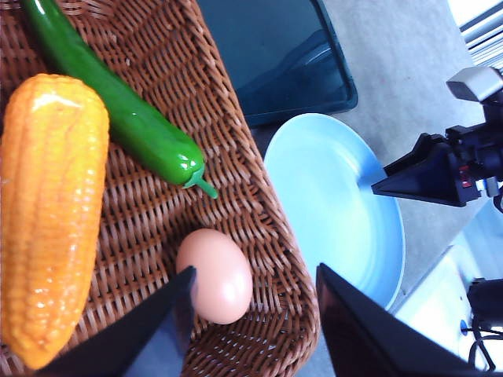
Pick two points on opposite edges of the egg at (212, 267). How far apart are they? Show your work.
Actual span ≈ 6.0 cm
Edges: (195, 231), (237, 319)
Span in pixels = √((237 - 195)² + (319 - 231)²) = 98 px
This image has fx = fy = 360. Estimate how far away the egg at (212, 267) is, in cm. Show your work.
Distance = focal length · actual span / span in pixels = 360 · 6.0 / 98 = 22.0 cm
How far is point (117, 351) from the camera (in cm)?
7.4
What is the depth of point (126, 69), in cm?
25.9
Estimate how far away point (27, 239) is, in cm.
15.3
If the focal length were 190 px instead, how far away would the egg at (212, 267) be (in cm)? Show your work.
Distance = focal length · actual span / span in pixels = 190 · 6.0 / 98 = 11.6 cm
